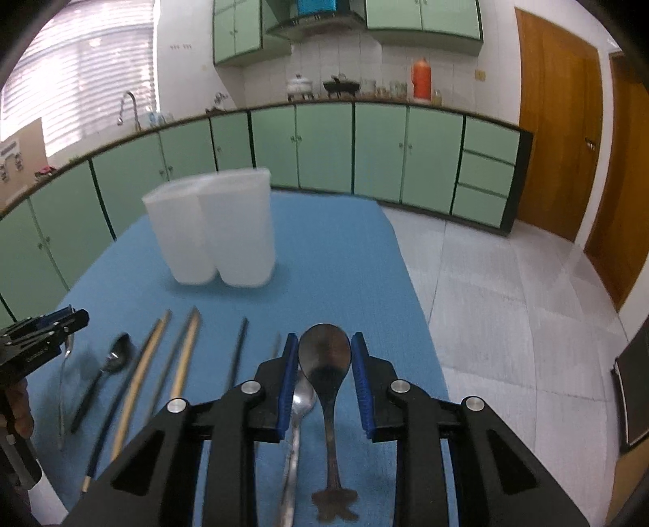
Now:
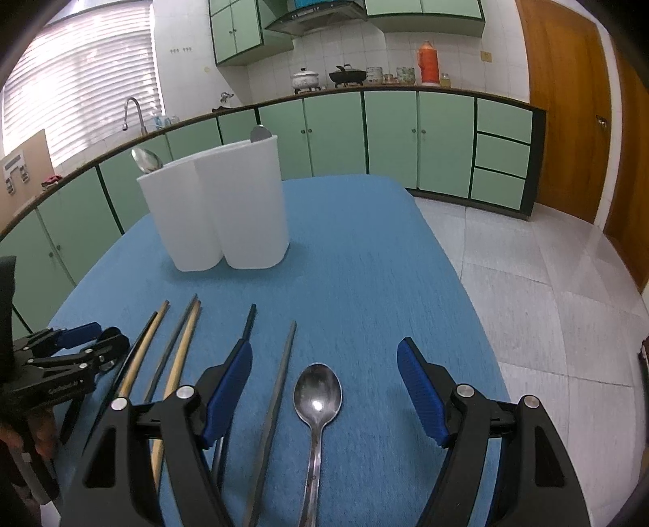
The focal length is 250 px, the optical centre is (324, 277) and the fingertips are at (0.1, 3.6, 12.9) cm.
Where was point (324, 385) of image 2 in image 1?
[301, 383]
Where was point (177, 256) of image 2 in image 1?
[176, 269]
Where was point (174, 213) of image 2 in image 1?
[177, 234]
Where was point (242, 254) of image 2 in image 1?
[235, 272]
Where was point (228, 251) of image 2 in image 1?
[223, 269]
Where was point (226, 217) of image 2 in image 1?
[223, 242]
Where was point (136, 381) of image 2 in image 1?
[145, 380]
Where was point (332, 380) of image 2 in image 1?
[305, 379]
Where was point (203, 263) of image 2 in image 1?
[200, 277]
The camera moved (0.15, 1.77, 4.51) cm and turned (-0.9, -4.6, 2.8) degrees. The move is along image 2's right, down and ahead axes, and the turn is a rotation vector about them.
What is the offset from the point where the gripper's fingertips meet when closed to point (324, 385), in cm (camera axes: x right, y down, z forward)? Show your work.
In image 1: (301, 383)
Lens distortion: small
Corrected for the turn = (301, 383) rotated by (0.9, 4.6, -2.8) degrees = (326, 379)
Disparity in y = 379 - 385 = -6 px, too small to triangulate
Estimated depth ≈ 13.4 cm
Right of the camera ≈ 0.0 cm
Down from the camera ≈ 6.2 cm
Offset = (right, down, depth) - fingertips = (0.0, 6.2, 13.4) - (0.1, 3.6, 12.9) = (-0.1, 2.6, 0.5) cm
Is that point where the fingertips would close? no
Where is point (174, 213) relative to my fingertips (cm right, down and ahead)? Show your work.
In image 1: (177, 234)
Lens distortion: noticeable, but triangulation still works here
Corrected for the turn = (177, 234) rotated by (0.9, 4.6, -2.8) degrees = (201, 238)
Disparity in x = 201 - 174 = 27 px
Pixels from centre = 201 - 324 = -123 px
Depth = (focal length × move right - pixels from centre × move ahead) / disparity = (250 × 0.15 - (-123) × 4.51) / 27 = (37.5 - (-554.73)) / 27 = 592.23 / 27 = 21.9 cm
Right of the camera ≈ -15.5 cm
Down from the camera ≈ -6.6 cm
Offset = (right, down, depth) - fingertips = (-15.5, -6.6, 21.9) - (0.1, 3.6, 12.9) = (-15.6, -10.2, 9.0) cm
Is that point where the fingertips would close? no
